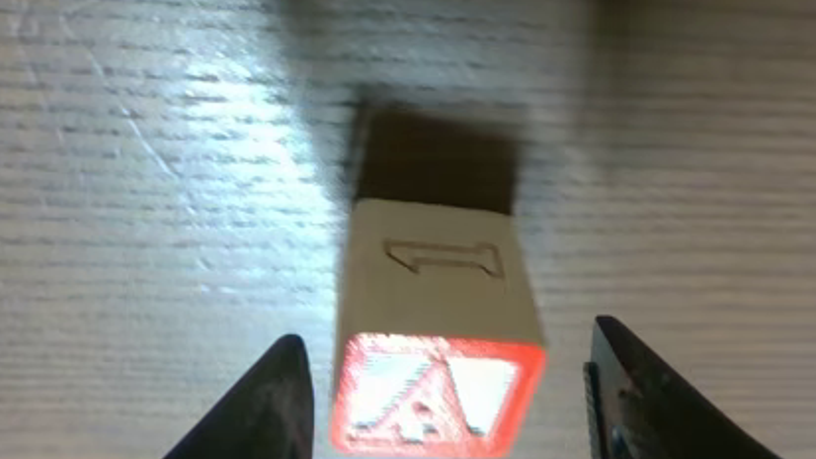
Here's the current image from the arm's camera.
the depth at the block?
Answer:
91 millimeters
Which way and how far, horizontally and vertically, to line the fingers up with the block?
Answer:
2 millimeters to the right, then 9 millimeters up
